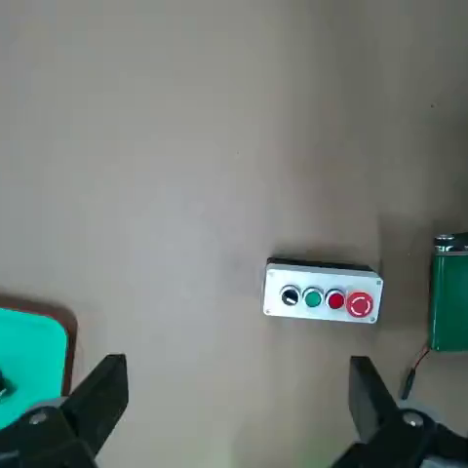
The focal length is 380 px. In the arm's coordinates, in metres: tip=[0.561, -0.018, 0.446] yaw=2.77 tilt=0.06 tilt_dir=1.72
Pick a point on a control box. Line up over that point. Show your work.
Control box: at (323, 291)
Going straight down, the gripper lands at: (252, 221)
Offset right in the picture ~ 0.103 m
Offset up in the picture ~ -0.095 m
Picture right, in the arm's axes = (cos(yaw), sin(yaw)) = (cos(2.77), sin(2.77)) = (-0.932, 0.363)
Picture up, in the arm's axes = (-sin(yaw), cos(yaw)) = (-0.363, -0.932)
Move = offset right * picture right + offset up * picture up = 0.103 * (-0.932, 0.363) + (-0.095) * (-0.363, -0.932) = (-0.062, 0.126) m
New position = tip + move = (0.561, -0.018) + (-0.062, 0.126) = (0.499, 0.108) m
Length of the move = sqrt((-0.062)**2 + 0.126**2) = 0.140 m
Lined up before the move (within 0.02 m)? 0.140 >= 0.02, so no
